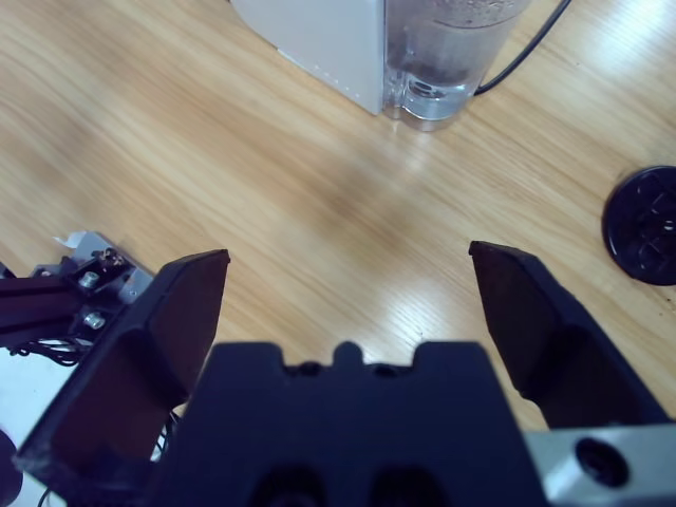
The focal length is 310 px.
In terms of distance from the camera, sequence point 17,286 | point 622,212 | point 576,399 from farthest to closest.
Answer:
1. point 622,212
2. point 17,286
3. point 576,399

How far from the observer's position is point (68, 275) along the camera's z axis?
30.2 cm

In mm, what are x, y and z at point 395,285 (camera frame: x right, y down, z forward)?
(49, 18, 315)

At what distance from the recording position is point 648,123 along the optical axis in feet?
0.947

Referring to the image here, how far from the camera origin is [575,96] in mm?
295

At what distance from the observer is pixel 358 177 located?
318mm

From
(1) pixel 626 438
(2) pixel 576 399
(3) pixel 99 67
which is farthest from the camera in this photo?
(3) pixel 99 67

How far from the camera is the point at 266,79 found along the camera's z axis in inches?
12.83

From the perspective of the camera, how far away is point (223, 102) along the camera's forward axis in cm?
33.0

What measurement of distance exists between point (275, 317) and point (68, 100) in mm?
345

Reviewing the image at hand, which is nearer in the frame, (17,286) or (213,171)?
(17,286)

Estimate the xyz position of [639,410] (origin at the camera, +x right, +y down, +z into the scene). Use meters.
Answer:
(0.056, 0.027, 0.058)

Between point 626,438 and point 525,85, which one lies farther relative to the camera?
point 525,85

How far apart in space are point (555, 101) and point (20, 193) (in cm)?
59.1

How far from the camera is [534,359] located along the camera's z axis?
0.279 ft

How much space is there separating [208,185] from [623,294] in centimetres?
42.7

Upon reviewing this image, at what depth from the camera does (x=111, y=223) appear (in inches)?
13.56

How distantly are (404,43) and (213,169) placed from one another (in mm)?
225

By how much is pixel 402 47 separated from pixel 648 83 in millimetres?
268

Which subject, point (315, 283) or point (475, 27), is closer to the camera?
point (475, 27)

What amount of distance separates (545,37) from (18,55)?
0.598 metres

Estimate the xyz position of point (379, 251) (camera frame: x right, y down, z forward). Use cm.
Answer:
(3.3, -1.6, 31.6)

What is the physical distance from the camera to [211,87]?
0.331 m
